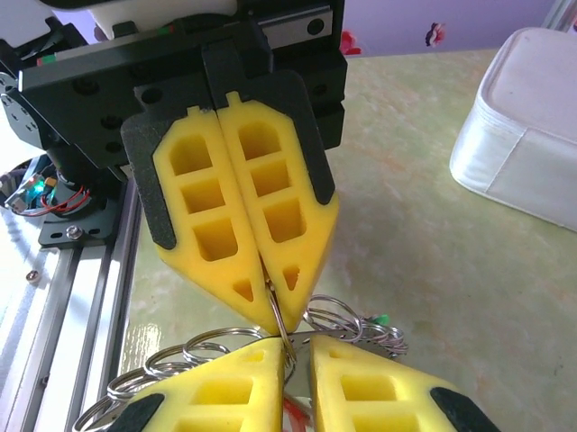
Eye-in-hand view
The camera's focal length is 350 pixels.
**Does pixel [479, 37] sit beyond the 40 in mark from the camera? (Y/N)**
N

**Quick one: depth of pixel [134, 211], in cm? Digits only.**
36.6

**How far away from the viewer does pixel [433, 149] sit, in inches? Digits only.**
16.9

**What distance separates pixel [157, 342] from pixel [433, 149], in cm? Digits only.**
36.8

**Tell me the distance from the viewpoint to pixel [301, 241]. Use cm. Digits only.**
9.4

